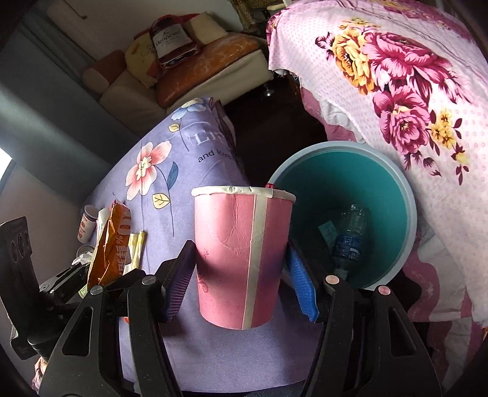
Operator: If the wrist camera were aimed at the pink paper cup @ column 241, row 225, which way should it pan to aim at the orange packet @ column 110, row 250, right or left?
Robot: left
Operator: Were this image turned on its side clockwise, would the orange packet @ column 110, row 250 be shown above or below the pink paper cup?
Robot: above
